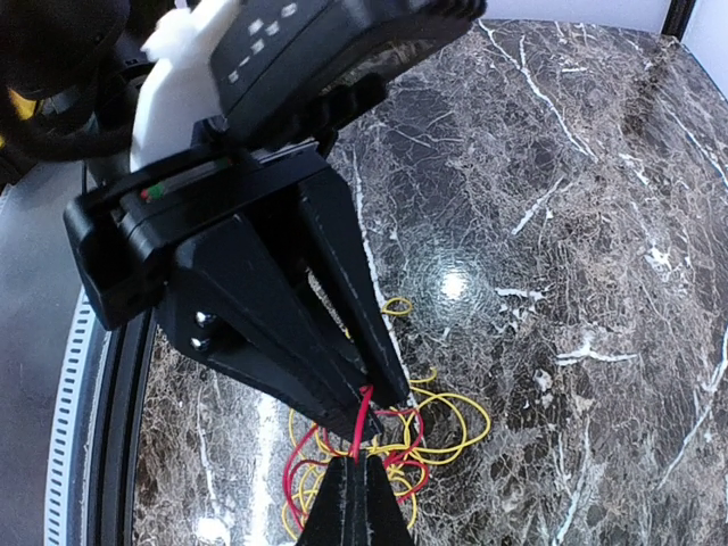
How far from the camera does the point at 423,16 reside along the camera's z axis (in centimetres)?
5.4

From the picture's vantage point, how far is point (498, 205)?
32.2 cm

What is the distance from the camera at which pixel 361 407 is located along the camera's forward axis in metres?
0.115

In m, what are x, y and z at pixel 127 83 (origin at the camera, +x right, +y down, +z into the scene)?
(-0.085, -0.072, 0.118)

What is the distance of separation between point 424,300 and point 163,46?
0.260 m

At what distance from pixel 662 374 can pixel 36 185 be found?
2.760ft

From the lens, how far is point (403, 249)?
1.048ft

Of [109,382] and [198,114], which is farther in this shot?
[109,382]

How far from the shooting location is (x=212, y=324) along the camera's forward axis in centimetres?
12.4

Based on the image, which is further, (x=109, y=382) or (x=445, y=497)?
(x=109, y=382)

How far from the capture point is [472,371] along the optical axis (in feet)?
0.878

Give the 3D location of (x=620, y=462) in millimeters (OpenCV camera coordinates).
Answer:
(194, 137, 214)

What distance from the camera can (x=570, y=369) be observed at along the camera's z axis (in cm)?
25.2

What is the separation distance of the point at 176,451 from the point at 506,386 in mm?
265

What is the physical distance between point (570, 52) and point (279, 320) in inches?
20.63

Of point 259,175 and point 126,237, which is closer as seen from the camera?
point 126,237

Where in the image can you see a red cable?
(360, 423)

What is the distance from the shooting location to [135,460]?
10.97 inches
